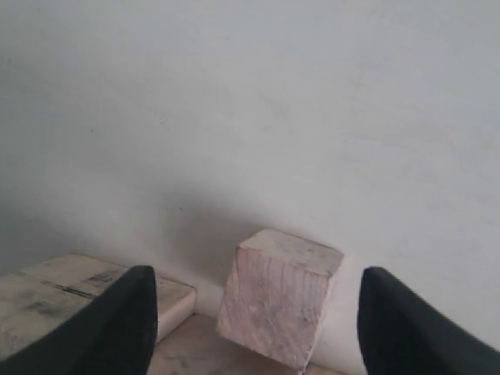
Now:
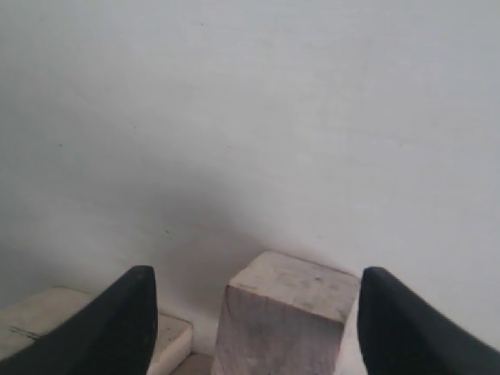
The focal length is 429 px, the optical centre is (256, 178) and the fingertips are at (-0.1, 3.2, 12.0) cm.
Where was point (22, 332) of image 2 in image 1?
[51, 284]
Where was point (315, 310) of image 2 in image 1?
[308, 268]
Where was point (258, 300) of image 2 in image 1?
[263, 259]
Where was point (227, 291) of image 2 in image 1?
[237, 252]
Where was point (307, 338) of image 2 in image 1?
[300, 290]
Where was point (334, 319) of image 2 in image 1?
[323, 275]
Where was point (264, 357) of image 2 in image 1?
[264, 306]
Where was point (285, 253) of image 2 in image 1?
[281, 230]
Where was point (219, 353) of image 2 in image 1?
[226, 302]
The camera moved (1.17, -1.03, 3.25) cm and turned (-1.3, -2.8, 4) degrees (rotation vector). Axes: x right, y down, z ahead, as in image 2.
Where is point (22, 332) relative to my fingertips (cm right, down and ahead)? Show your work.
In image 1: (51, 284)
Lens distortion: small
Without the rotation = (51, 284) rotated by (1.3, 2.8, -4) degrees = (84, 285)
Parallax in x = 84 - 22 = 62 px
Pixels from centre = 84 - 256 = -172 px
Depth = (focal length · move right - pixels from centre · move ahead) / parallax = (429 · 1.17 - (-172) · 3.25) / 62 = (501.93 - (-559)) / 62 = 1060.93 / 62 = 17.1 cm
Right of the camera = (x - centre x) · depth / focal length = (22 - 256) · 17.1 / 429 = -9.3 cm
Down from the camera = (y - centre y) · depth / focal length = (332 - 178) · 17.1 / 429 = 6.1 cm
Offset = (right, down, depth) - fingertips = (-9.3, 6.1, 17.1) - (-0.1, 3.2, 12.0) = (-9.2, 2.9, 5.1) cm
Between the fingers? no
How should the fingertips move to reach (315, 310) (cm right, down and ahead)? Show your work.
In image 1: (308, 268)
Lens distortion: small
Without the rotation = (308, 268) rotated by (1.3, 2.8, -4) degrees = (335, 254)
Parallax in y = 254 - 310 = -56 px
Pixels from centre = 254 - 178 = 76 px
Depth = (focal length · move down - pixels from centre · move ahead) / parallax = (429 · (-1.03) - 76 · 3.25) / (-56) = (-441.87 - 247) / (-56) = -688.87 / (-56) = 12.3 cm
Right of the camera = (x - centre x) · depth / focal length = (315 - 256) · 12.3 / 429 = 1.7 cm
Down from the camera = (y - centre y) · depth / focal length = (310 - 178) · 12.3 / 429 = 3.8 cm
Offset = (right, down, depth) - fingertips = (1.7, 3.8, 12.3) - (-0.1, 3.2, 12.0) = (1.8, 0.6, 0.3) cm
Between the fingers? yes
